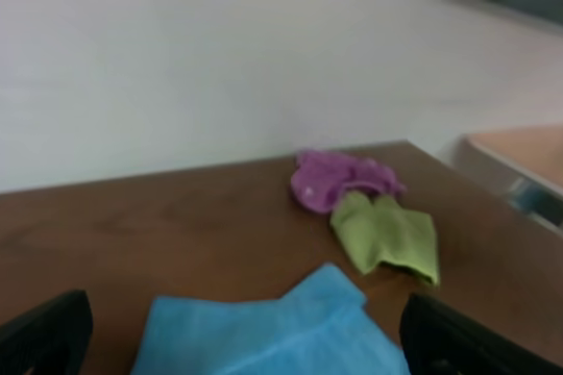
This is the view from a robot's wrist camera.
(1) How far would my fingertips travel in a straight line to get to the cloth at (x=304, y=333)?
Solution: 33.9 centimetres
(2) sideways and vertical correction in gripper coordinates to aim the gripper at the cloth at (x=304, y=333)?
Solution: 7.3 centimetres to the right, then 25.6 centimetres down
